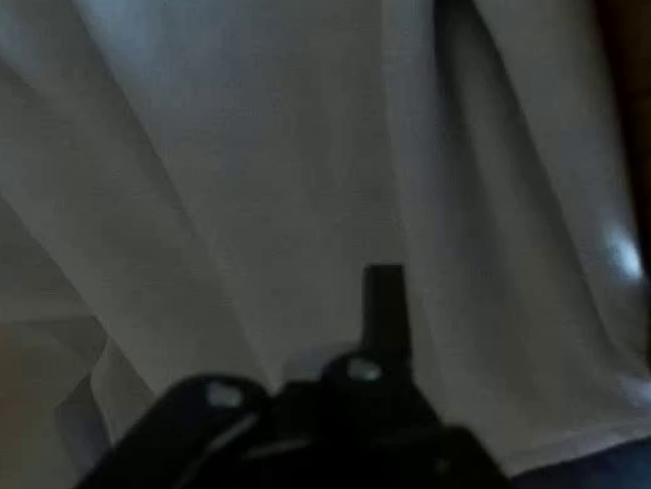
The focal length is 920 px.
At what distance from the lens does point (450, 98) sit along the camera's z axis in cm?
21.6

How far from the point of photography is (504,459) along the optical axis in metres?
0.216

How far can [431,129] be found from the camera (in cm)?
21.5

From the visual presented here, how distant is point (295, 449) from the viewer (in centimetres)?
11.8

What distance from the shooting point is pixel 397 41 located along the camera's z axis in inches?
8.49

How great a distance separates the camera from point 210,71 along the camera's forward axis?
0.304 metres

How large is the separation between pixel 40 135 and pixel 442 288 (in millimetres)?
251

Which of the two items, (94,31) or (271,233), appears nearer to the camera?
(271,233)

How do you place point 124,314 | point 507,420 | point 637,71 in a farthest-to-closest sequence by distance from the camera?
point 124,314, point 507,420, point 637,71

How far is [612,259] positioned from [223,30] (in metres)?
0.172

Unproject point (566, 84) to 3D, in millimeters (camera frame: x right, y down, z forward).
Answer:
(48, -32, 180)

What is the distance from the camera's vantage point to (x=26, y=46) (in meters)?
0.375

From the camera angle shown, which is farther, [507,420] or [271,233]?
[271,233]

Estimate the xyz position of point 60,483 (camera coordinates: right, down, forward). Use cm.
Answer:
(-34.0, 30.7, 121.4)

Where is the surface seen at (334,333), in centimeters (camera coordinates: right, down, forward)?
(0.3, 2.7, 28.7)

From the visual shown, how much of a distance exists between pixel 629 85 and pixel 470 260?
0.059 meters

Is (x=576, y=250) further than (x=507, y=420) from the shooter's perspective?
No

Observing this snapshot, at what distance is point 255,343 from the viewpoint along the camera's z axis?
12.24 inches

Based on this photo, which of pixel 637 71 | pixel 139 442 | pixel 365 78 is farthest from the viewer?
pixel 365 78

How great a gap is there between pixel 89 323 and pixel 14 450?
32.58 inches

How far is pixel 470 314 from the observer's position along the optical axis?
0.214 meters

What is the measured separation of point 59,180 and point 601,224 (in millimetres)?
287

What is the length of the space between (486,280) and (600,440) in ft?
0.142
